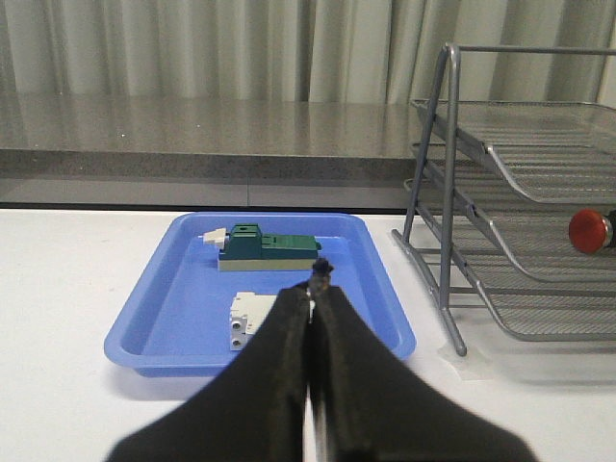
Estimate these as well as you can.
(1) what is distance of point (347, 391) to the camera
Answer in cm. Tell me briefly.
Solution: 7.1 cm.
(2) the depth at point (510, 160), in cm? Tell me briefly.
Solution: 48.1 cm.
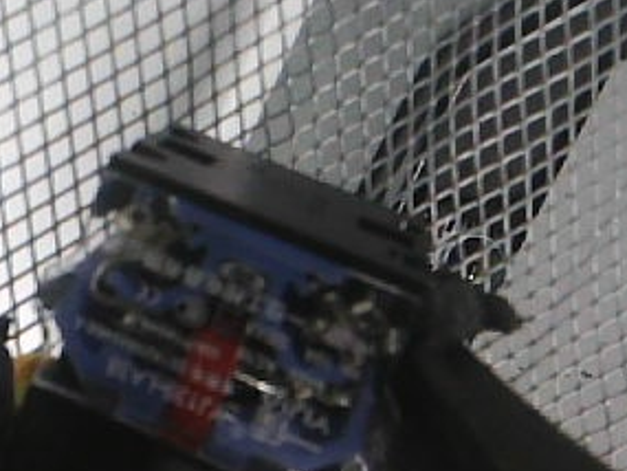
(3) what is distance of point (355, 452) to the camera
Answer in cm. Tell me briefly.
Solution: 10.9 cm.
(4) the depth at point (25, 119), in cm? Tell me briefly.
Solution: 21.8 cm.
